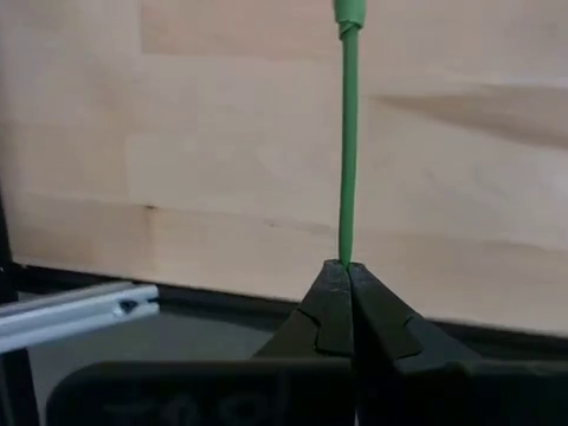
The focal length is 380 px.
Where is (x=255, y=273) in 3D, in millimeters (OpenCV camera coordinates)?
(-18, 38, 242)

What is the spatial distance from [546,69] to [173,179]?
0.21m

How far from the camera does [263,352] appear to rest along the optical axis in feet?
0.20

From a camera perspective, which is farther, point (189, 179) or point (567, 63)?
point (189, 179)

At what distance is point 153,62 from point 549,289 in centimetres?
25.5

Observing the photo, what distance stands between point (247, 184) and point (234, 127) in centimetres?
3.3

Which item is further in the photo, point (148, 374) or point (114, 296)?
point (114, 296)

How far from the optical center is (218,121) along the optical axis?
8.67 inches

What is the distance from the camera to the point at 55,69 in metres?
0.24

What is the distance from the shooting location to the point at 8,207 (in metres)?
0.27

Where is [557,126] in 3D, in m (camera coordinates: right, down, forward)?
(0.136, -0.043, 0.179)

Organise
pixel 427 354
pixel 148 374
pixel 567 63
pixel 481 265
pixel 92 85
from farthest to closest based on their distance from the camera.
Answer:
pixel 92 85
pixel 481 265
pixel 567 63
pixel 427 354
pixel 148 374

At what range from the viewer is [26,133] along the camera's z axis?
25.3 cm

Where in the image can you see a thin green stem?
[348,141]

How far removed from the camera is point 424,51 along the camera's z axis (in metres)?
0.18

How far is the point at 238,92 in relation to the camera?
213 millimetres

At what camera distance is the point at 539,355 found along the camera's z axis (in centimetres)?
21.2

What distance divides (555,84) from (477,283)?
0.11 metres
